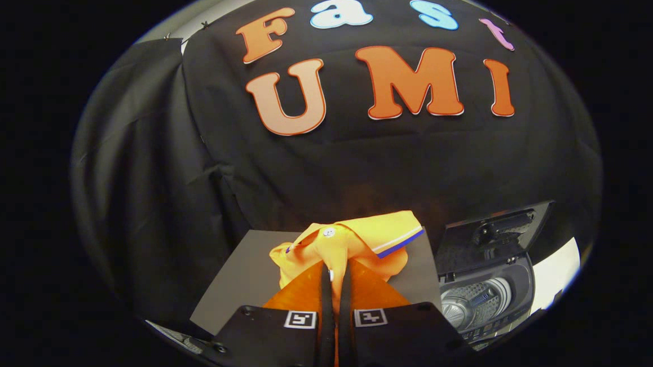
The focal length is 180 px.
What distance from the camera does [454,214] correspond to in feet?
2.339

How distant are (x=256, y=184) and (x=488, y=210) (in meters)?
1.213

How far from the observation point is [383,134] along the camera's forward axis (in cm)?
58.4

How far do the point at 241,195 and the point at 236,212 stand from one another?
0.093 metres

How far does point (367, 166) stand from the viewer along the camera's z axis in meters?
0.659

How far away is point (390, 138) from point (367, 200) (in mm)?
311

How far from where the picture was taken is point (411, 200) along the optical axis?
70.9 centimetres

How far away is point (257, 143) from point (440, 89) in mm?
733

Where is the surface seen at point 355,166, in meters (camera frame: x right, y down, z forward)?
(0.108, -0.072, 0.669)

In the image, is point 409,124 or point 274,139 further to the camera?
point 274,139

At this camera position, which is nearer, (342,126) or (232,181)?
(342,126)

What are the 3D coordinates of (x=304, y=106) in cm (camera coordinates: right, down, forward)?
(-8.0, -30.5, 57.6)

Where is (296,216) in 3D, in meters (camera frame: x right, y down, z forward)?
(-0.145, 0.185, 0.865)

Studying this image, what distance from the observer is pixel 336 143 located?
633mm

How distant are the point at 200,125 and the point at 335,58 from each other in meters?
0.637

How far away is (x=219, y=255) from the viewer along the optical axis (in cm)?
63.1

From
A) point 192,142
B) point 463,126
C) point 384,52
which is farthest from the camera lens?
point 192,142

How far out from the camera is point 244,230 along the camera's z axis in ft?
2.527

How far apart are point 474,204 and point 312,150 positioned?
32.54 inches

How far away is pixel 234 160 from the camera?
719 mm

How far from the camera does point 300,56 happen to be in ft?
1.549

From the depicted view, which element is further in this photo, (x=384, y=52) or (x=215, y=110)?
(x=215, y=110)

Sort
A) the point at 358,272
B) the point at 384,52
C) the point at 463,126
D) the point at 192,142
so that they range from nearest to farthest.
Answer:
the point at 358,272 → the point at 384,52 → the point at 463,126 → the point at 192,142
